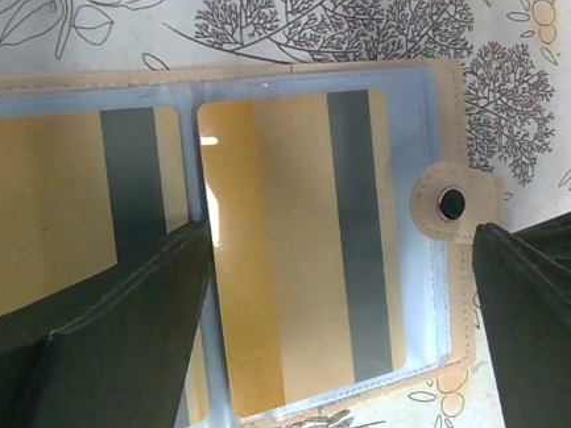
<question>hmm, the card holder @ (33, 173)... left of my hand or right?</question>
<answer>left</answer>
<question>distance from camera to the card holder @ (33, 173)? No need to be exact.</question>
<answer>14 cm</answer>
